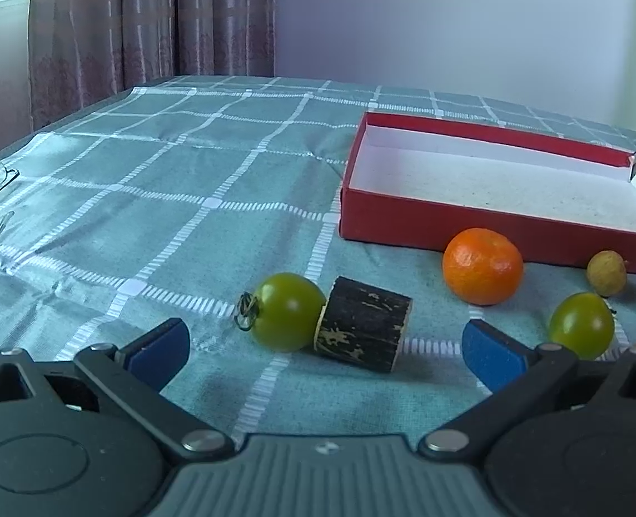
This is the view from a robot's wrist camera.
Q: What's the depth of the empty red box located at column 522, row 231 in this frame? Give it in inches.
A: 8.8in
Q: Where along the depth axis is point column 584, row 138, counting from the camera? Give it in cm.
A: 49.9cm
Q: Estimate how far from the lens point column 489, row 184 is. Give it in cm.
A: 32.8cm
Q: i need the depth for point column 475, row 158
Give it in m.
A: 0.377m
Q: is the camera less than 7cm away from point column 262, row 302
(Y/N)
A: N
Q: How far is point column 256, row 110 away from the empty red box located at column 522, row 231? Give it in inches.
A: 14.5in
